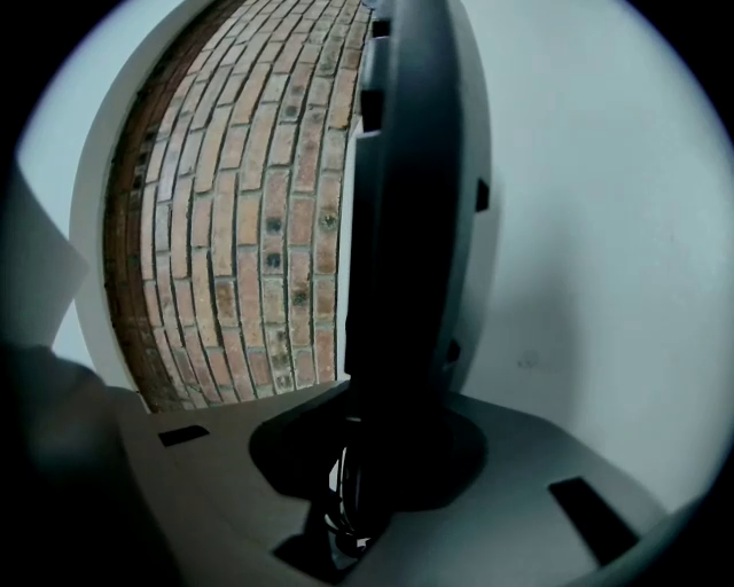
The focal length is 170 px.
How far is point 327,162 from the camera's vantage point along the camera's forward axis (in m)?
0.359

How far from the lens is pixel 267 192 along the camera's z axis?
1.097 ft

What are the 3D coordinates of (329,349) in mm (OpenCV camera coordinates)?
(-112, 150, 472)

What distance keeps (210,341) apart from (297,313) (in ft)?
0.839

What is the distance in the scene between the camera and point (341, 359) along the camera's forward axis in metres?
0.487

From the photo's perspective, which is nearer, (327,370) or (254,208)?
(254,208)

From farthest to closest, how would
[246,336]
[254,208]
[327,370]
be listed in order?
[327,370] > [246,336] > [254,208]

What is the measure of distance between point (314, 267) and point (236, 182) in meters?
0.279

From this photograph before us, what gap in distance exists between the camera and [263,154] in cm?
30.7

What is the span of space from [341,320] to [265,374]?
26.8 cm

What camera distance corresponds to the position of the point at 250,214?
335 mm

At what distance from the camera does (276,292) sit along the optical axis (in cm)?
39.4

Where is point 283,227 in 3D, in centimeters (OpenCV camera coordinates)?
(-19.8, -15.6, 36.6)

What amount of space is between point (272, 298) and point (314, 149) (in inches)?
14.88

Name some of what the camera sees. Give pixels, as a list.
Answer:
- computer monitor [407, 229]

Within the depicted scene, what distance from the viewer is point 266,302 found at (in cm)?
39.0

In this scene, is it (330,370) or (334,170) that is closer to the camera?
(334,170)

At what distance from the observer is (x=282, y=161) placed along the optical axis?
0.326 metres
